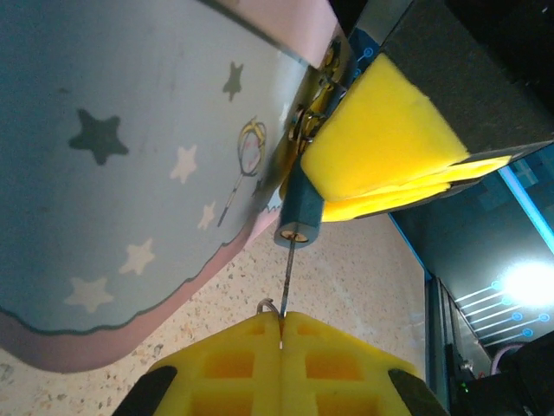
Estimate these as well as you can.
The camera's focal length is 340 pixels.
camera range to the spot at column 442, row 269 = 0.685 metres.
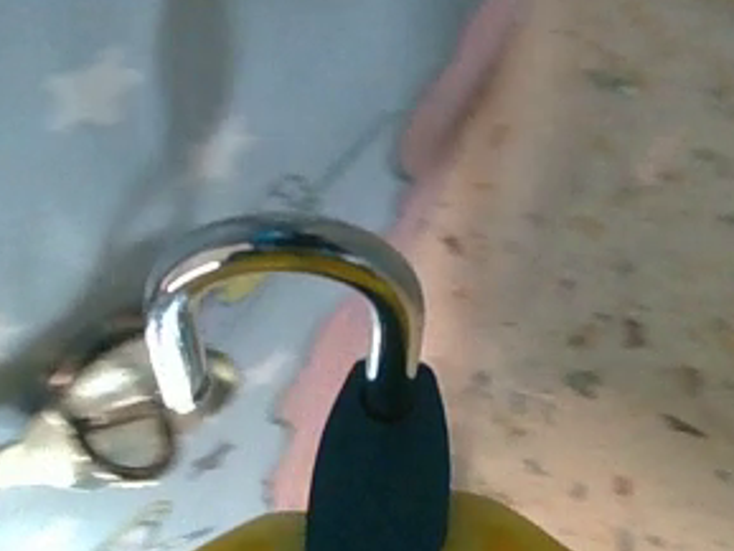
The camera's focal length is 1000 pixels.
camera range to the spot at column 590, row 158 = 0.095 metres.
